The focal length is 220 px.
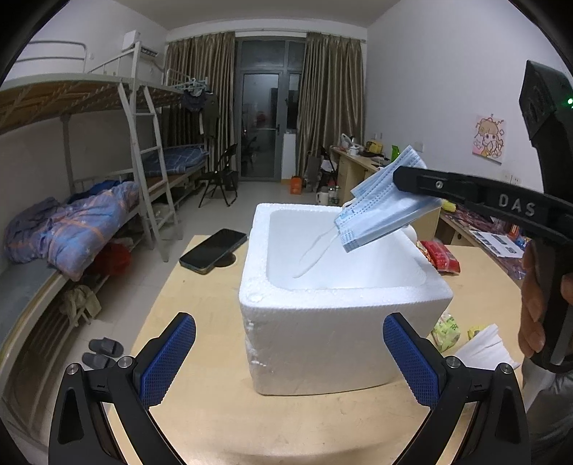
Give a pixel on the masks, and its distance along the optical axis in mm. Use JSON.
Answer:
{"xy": [385, 207], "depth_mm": 159}

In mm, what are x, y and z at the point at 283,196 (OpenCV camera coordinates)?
(-50, -527, 3196)

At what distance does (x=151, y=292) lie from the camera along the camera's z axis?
51.60 inches

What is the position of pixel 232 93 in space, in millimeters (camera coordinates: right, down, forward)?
(-852, -2241, 2990)

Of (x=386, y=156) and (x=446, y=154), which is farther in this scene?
(x=386, y=156)

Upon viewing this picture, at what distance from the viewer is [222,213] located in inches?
100.36

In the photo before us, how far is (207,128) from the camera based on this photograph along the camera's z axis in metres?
2.91

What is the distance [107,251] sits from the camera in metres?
1.26

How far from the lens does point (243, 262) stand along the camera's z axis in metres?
0.45

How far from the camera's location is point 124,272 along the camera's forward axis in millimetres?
1450

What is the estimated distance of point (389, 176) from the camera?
158 millimetres

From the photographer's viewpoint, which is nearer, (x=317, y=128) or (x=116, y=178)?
(x=116, y=178)

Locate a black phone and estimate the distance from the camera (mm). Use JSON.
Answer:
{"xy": [213, 251], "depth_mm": 459}

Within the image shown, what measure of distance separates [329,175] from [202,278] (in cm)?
283.2

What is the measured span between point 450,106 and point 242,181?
3345 mm

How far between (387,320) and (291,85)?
3.93 meters

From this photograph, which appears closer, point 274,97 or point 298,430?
point 298,430

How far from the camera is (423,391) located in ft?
0.19

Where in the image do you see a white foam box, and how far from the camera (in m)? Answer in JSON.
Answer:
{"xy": [342, 312], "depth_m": 0.138}

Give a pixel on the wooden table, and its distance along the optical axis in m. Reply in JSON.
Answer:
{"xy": [200, 388], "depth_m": 0.205}

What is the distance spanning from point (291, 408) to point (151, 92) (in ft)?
8.46
